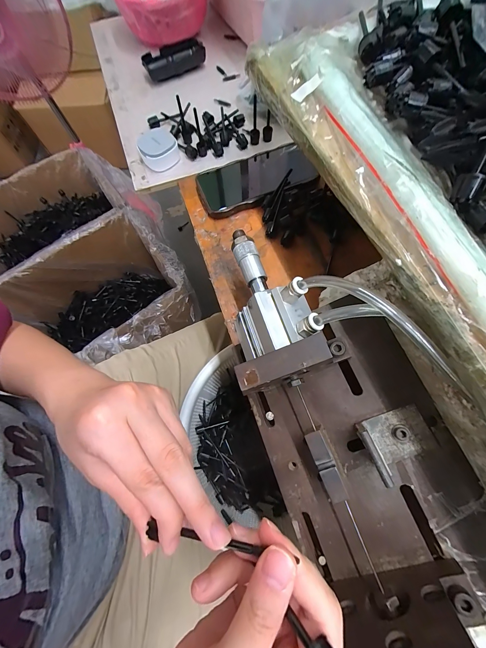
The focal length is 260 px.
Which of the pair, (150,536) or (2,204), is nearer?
(150,536)

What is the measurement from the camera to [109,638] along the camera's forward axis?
295 mm

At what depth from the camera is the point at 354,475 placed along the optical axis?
8.41 inches

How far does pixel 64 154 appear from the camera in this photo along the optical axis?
794mm

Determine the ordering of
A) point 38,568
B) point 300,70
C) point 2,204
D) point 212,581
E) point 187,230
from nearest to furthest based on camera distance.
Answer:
point 212,581 < point 38,568 < point 300,70 < point 2,204 < point 187,230

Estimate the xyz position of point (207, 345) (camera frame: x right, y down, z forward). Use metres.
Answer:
(-0.067, 0.041, 0.492)

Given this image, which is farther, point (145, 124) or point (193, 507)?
point (145, 124)

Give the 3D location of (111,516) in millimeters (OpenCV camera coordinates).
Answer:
(-149, 220, 292)

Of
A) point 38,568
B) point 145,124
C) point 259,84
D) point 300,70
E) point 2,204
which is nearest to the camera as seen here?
point 38,568

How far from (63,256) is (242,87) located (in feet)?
1.932

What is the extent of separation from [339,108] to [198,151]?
251mm

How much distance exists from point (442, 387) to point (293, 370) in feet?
0.467

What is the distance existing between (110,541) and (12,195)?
1012 mm

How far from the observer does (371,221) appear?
178mm

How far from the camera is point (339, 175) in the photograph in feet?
0.635

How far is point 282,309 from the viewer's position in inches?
8.21

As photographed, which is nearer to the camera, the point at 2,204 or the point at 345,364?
the point at 345,364

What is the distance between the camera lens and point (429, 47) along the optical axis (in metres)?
0.182

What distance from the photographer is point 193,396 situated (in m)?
0.454

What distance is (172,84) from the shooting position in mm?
457

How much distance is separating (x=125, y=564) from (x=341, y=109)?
0.536m

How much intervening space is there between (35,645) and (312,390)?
0.274 meters

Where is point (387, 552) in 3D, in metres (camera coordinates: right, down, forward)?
(0.111, 0.174, 0.196)
